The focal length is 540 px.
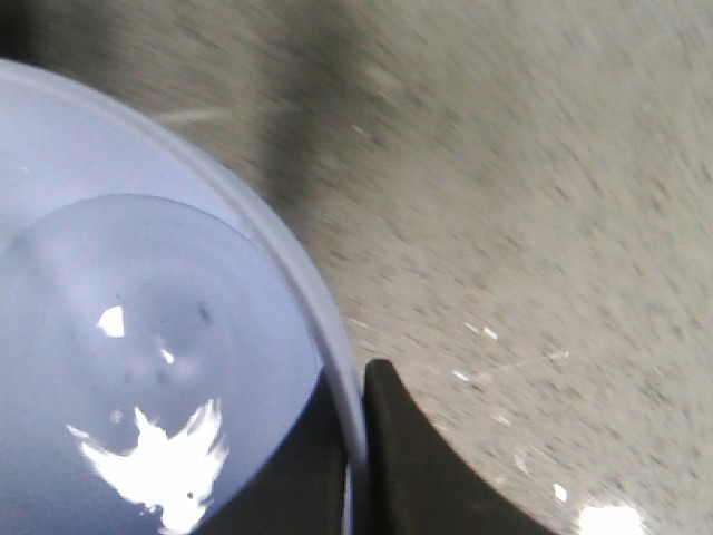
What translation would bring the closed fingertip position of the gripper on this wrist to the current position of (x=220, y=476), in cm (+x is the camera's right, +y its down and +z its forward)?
(-3.8, 2.7, 3.0)

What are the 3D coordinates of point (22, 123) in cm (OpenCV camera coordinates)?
(-7.3, -2.9, 11.9)

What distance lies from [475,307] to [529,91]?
0.289ft

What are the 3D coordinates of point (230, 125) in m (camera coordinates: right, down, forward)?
(-0.057, -0.057, 0.239)

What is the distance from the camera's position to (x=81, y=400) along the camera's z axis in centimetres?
14.8

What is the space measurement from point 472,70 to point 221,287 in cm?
13.9

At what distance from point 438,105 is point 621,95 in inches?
2.74

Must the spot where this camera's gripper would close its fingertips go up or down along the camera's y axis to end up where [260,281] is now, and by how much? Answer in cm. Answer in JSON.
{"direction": "up", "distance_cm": 2.5}

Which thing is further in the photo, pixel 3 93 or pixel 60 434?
pixel 60 434

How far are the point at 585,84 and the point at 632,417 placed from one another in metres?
0.130

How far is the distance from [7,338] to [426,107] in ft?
0.544

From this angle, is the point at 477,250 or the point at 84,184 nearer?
the point at 84,184

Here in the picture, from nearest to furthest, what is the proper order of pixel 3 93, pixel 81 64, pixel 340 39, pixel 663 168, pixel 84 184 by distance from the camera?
pixel 3 93 < pixel 84 184 < pixel 663 168 < pixel 340 39 < pixel 81 64

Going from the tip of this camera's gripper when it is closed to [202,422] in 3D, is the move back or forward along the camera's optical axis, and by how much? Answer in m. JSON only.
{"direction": "forward", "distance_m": 0.031}

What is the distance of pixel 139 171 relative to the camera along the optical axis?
13.5cm

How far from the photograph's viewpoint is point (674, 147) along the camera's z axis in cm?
20.9

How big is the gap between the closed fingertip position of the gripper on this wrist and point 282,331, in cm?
3.6

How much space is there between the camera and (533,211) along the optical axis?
0.217 metres

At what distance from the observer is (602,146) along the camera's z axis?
0.213 metres

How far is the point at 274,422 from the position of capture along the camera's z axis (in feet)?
0.476

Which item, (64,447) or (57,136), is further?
(64,447)

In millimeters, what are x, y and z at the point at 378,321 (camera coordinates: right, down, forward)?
(7, 27, 225)

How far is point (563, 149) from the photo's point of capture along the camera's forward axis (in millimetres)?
215

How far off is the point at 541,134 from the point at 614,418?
114mm

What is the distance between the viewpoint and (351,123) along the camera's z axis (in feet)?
0.753

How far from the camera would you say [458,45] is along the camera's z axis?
0.222 metres

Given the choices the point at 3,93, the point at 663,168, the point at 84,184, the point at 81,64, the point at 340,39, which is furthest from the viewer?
the point at 81,64
